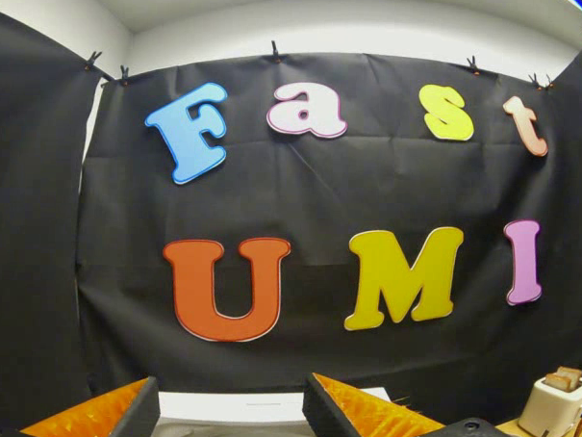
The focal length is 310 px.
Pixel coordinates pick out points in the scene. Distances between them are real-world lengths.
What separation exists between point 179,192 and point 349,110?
1.811 feet

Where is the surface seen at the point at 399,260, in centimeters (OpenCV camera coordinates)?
(27.9, 11.3, 74.3)

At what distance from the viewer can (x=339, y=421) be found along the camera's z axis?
3.58 inches

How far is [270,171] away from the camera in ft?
2.617

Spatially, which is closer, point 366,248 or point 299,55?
point 366,248

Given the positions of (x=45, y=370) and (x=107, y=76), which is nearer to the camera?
(x=45, y=370)

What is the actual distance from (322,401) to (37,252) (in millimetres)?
770

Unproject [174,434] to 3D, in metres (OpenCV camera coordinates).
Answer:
(-0.089, 0.205, 0.183)

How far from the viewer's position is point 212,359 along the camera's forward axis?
66.9 centimetres

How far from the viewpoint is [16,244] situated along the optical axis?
0.501 meters

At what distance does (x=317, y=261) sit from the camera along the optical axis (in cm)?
73.9

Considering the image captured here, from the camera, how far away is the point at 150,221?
0.760 meters

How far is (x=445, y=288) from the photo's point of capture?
2.402ft

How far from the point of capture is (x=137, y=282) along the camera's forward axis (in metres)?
0.710

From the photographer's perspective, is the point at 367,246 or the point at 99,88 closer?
the point at 367,246

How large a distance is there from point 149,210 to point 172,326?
360 mm

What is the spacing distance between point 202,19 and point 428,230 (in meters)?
1.685
